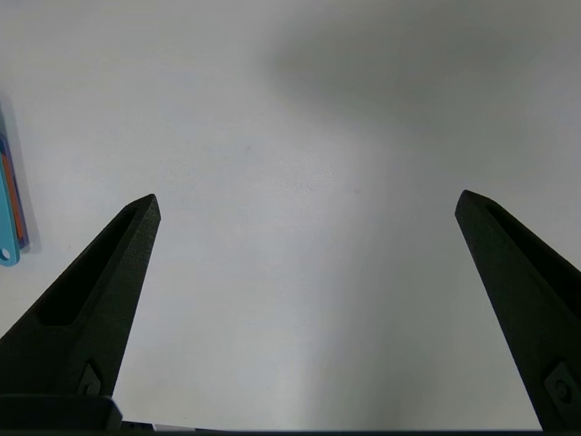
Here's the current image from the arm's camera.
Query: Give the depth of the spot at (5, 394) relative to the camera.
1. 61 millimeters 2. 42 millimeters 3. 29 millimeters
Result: 1.
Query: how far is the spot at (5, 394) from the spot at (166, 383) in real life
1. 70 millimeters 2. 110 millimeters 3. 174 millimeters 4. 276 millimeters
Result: 4.
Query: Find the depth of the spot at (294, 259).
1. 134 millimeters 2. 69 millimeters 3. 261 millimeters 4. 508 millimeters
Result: 3.
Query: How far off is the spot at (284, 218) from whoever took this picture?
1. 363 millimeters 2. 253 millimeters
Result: 2.
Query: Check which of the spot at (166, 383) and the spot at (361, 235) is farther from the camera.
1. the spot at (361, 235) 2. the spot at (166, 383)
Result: 2.
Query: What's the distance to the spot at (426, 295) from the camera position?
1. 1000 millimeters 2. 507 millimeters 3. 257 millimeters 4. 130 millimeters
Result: 3.
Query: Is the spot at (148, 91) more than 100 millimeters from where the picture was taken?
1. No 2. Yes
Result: 2.
